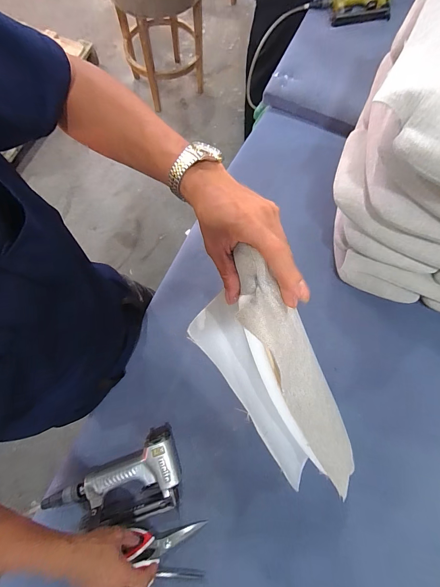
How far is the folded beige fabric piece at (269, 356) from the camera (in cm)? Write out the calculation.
Edges: (219, 293), (347, 493)
True span ≈ 30.2 cm
Span in pixels = √((347 − 219)² + (493 − 293)²) = 237 px
Focal length ≈ 280 px
Distance = focal length × true span ÷ span in pixels = 280 × 30.2 ÷ 237 = 35.7 cm
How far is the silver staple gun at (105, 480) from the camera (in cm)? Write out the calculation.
Edges: (41, 509), (169, 425)
True span ≈ 28.6 cm
Span in pixels = √((169 − 41)² + (509 − 425)²) = 153 px
Distance = focal length × true span ÷ span in pixels = 280 × 28.6 ÷ 153 = 52.3 cm
